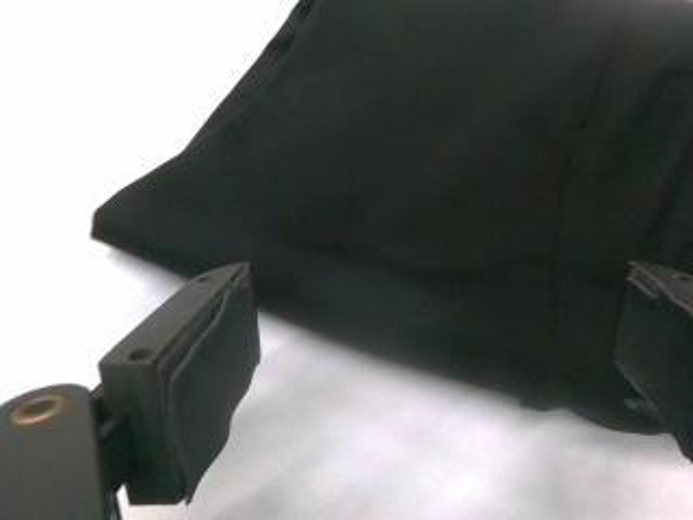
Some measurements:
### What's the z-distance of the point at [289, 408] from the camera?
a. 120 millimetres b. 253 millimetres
a.

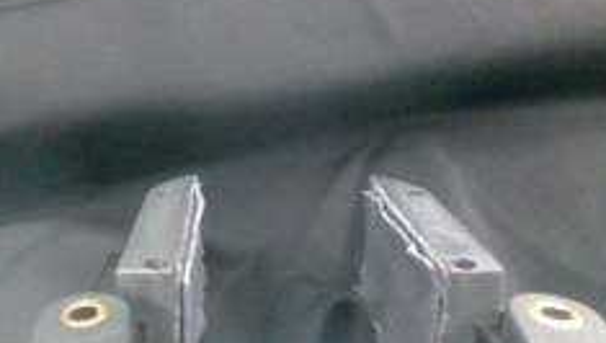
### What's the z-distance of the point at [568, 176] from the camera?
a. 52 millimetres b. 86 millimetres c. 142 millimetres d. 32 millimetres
c.

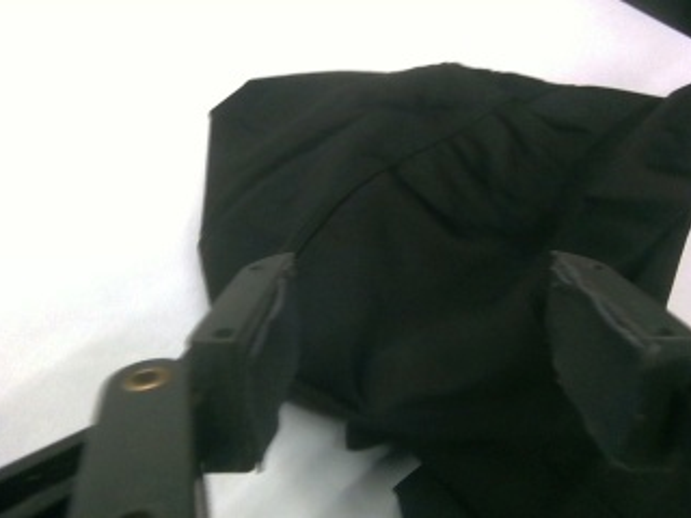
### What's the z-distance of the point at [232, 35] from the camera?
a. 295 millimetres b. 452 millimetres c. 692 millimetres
a.

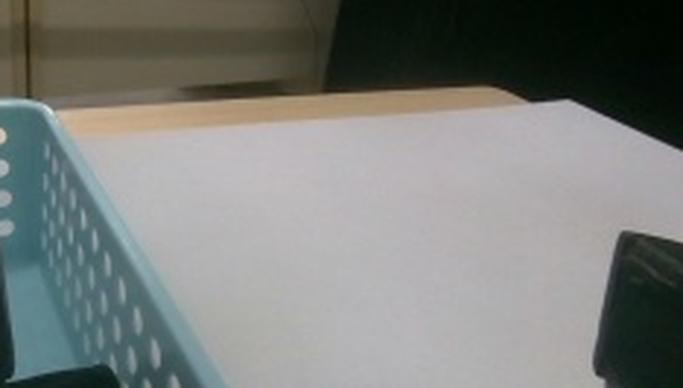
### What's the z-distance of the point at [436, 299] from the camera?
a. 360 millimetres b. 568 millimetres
a.

